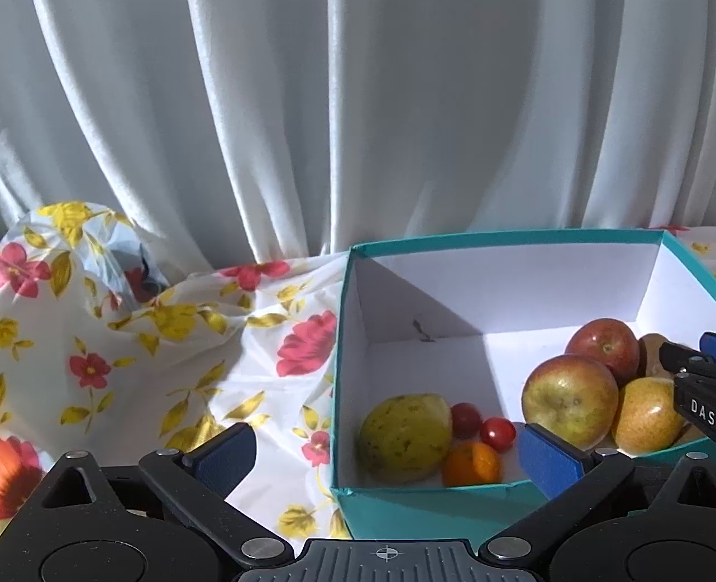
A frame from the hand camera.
depth of the yellow mango near x=404, y=437
Measure in millimeters. Number only. 244
Between the point at x=596, y=237 and the orange fruit near x=472, y=464, which is further from where the shot was taken? point at x=596, y=237
Less than 80mm from the camera: is that where the point at x=387, y=528 is? no
Between the point at x=591, y=106 and the point at x=564, y=183, which is at greater depth? point at x=564, y=183
What's the difference between how far the point at x=302, y=335 is and how far the point at x=405, y=271 is from the camera, in millimeters? Number only. 71
